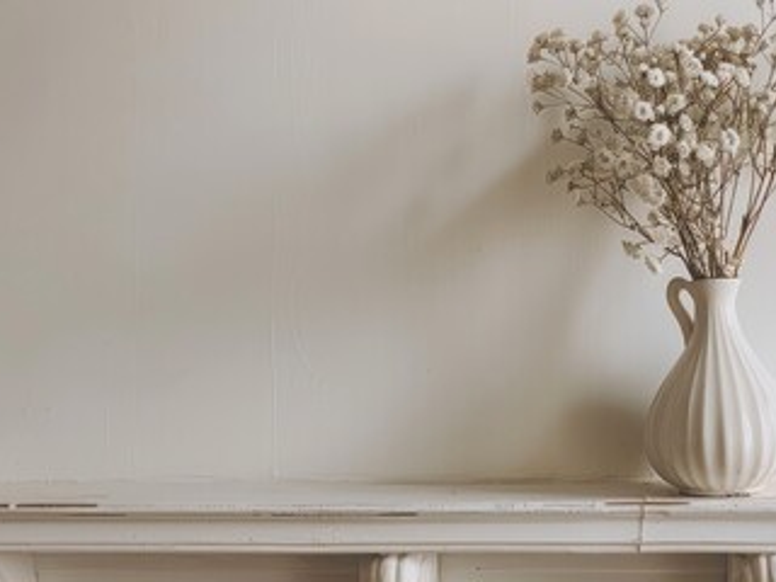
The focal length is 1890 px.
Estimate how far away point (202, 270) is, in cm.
191.2
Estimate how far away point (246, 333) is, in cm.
190.7
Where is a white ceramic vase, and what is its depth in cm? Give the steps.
Location: (716, 401)
Endpoints: (704, 280), (726, 495)
Size in pixels = sqrt((726 - 704)^2 + (495 - 280)^2) = 216 px
True size ≈ 20.0 cm
Distance from the camera = focal length * true size / size in pixels = 1890 * 20.0 / 216 = 175.0 cm
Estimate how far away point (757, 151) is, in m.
1.80
